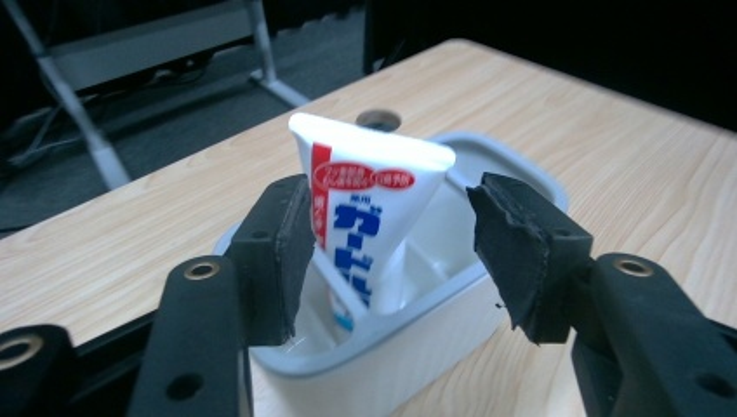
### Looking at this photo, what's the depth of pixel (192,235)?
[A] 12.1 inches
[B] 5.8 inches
[A] 12.1 inches

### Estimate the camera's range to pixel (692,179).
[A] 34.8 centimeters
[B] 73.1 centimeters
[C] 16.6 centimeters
[A] 34.8 centimeters

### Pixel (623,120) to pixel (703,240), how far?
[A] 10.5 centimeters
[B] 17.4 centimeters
[B] 17.4 centimeters

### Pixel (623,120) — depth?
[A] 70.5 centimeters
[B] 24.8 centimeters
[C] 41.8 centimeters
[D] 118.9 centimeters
[C] 41.8 centimeters

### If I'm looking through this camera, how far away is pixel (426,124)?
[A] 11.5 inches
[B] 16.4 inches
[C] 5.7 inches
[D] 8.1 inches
[B] 16.4 inches

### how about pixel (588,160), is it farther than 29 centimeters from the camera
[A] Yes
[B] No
[A] Yes

